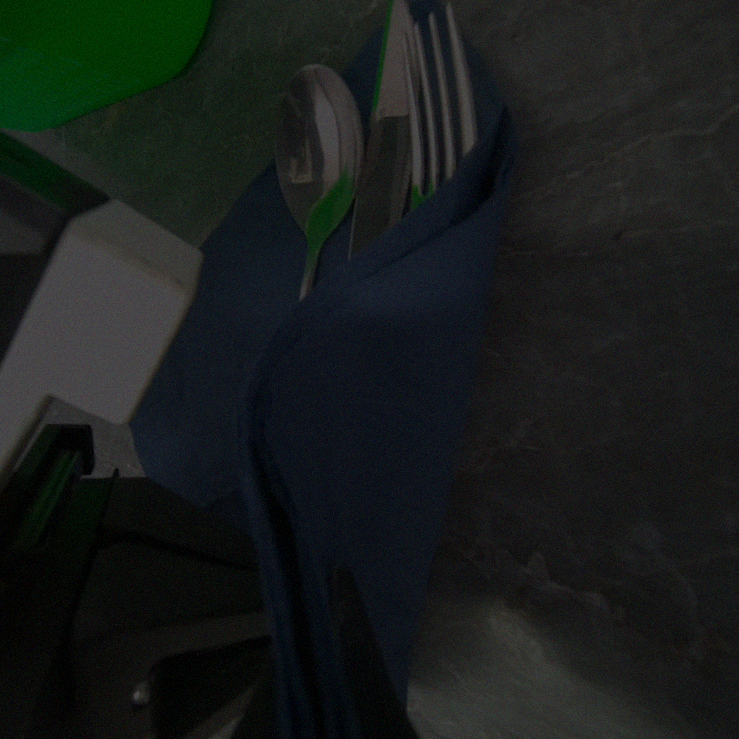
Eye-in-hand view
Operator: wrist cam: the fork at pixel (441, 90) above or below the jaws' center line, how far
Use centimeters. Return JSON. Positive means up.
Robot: {"up_cm": 9.7}
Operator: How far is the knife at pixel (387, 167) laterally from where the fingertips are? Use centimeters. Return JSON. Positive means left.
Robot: {"left_cm": -2.1}
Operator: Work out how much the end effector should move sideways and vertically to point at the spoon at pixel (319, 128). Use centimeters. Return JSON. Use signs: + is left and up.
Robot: {"left_cm": -0.1, "up_cm": 8.9}
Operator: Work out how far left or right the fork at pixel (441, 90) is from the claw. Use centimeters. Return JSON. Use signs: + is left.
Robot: {"left_cm": -3.5}
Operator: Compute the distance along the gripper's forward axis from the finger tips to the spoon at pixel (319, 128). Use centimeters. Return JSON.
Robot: {"estimate_cm": 7.7}
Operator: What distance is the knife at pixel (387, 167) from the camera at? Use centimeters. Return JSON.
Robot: {"estimate_cm": 12.4}
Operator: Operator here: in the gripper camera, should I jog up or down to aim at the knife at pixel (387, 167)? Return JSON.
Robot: {"estimate": "up"}
